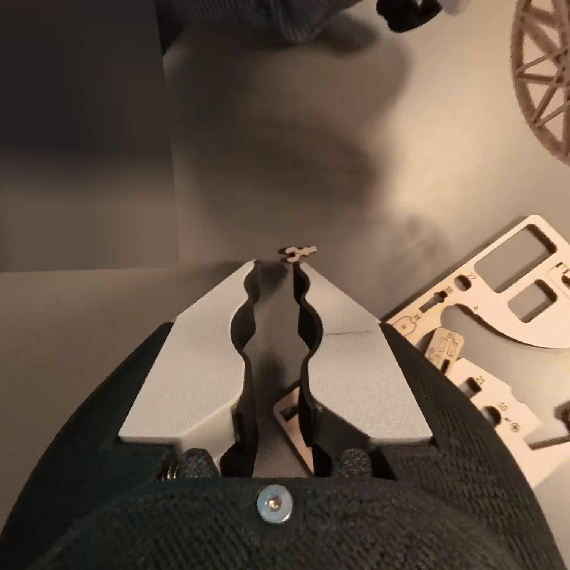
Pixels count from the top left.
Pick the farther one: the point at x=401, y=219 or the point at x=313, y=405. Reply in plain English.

Of the point at x=401, y=219 and the point at x=313, y=405, the one with the larger depth is the point at x=401, y=219.

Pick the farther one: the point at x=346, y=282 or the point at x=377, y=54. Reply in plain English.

Of the point at x=346, y=282 and the point at x=377, y=54, the one with the larger depth is the point at x=377, y=54.

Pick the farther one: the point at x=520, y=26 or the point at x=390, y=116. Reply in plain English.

Of the point at x=520, y=26 and the point at x=390, y=116, the one with the larger depth is the point at x=390, y=116.

